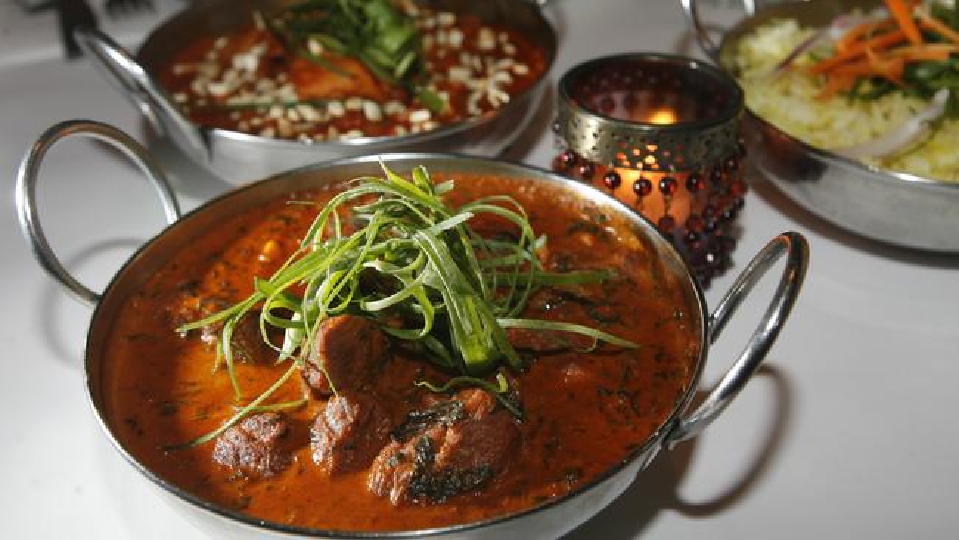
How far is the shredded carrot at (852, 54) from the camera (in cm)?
47.7
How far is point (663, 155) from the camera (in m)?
0.40
